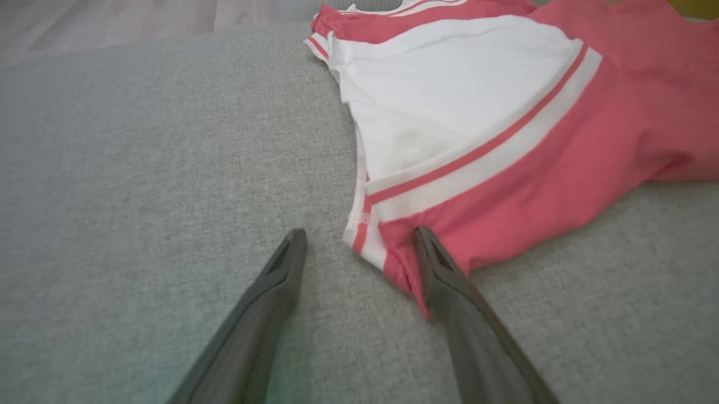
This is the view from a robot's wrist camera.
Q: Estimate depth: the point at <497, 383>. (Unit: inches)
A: 2.2 inches.
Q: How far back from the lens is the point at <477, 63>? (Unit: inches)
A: 5.8 inches.
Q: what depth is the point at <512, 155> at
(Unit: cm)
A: 10.8 centimetres.
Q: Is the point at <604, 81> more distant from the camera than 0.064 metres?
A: Yes.
